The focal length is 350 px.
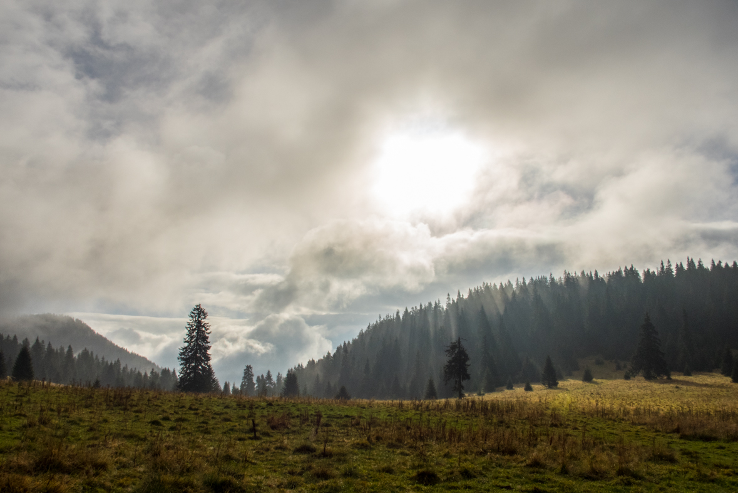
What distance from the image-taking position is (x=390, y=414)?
91.8ft

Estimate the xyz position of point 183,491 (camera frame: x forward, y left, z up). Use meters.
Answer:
(9.12, 4.86, -6.40)

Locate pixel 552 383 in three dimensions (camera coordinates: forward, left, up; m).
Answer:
(71.94, -37.82, -28.27)

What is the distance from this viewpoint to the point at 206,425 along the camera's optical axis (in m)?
19.1

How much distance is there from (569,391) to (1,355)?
99.6m

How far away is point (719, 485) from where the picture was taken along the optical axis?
11.8 m

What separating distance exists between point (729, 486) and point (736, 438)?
1196cm

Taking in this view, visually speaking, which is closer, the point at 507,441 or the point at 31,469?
the point at 31,469

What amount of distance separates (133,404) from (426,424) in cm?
1883

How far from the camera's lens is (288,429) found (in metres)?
20.3

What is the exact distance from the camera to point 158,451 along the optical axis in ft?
39.8

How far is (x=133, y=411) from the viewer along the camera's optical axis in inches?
803

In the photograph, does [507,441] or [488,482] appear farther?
[507,441]

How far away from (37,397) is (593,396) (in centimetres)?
6205

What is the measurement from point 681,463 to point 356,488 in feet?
46.5

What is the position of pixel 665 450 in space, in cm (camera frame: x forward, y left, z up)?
(1606, -1366, -940)

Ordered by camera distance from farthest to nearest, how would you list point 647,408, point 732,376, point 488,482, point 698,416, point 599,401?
point 732,376, point 599,401, point 647,408, point 698,416, point 488,482

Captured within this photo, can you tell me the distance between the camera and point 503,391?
75.8 m

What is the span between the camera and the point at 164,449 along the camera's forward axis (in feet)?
41.1

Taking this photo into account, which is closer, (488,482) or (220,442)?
(488,482)

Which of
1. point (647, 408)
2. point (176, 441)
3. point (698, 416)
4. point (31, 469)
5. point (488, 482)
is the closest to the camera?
point (31, 469)

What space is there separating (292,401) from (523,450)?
863 inches

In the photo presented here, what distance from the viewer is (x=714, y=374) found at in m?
76.2
